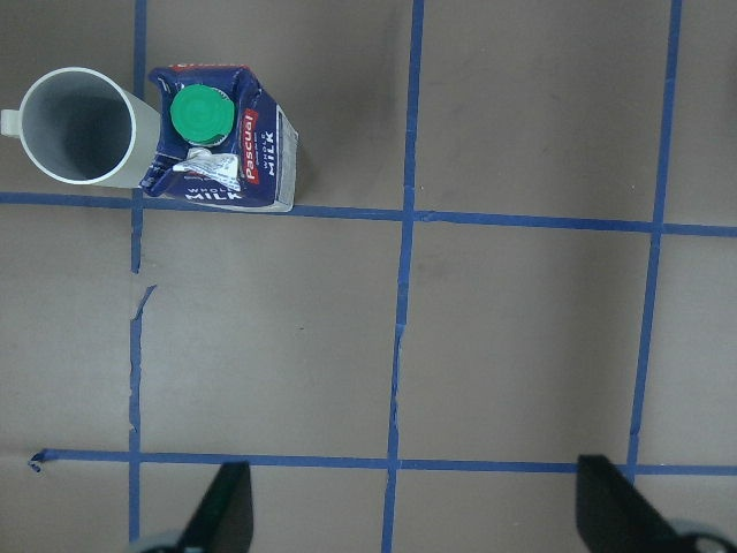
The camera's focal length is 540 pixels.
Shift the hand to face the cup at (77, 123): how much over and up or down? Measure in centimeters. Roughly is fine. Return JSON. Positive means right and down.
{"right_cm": -26, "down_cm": -15}
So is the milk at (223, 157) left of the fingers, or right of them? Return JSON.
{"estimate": "left"}
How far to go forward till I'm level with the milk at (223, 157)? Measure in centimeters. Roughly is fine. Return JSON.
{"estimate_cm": 15}
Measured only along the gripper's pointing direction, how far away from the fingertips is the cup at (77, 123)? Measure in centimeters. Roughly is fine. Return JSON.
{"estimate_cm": 31}
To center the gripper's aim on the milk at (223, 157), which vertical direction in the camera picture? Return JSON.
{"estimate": "up"}
